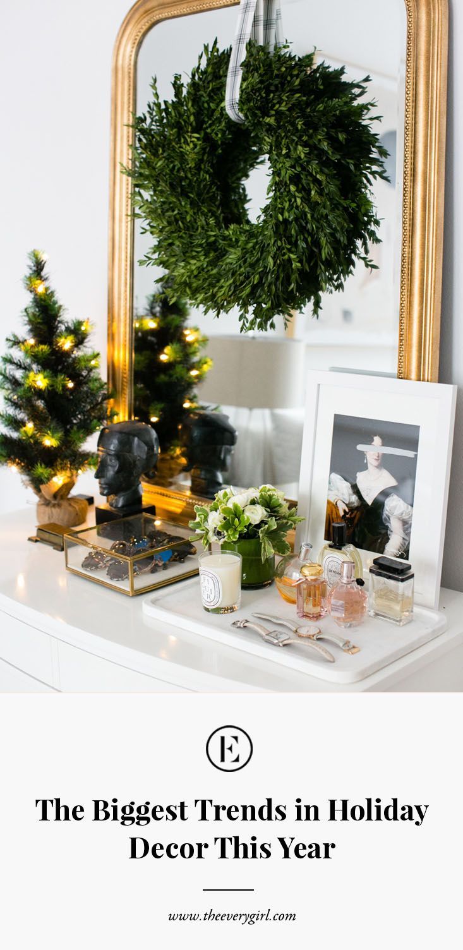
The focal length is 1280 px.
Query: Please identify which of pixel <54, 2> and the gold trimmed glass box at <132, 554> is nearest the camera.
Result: The gold trimmed glass box at <132, 554>.
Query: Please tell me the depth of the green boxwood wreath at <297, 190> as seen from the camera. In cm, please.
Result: 219.8 centimeters.
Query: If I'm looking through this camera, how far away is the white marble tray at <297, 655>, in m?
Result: 1.952 meters.
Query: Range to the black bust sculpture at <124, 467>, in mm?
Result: 2441 millimeters.
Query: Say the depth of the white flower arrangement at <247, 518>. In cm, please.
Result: 216.7 centimeters.
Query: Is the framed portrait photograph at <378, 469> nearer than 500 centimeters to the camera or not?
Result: Yes.
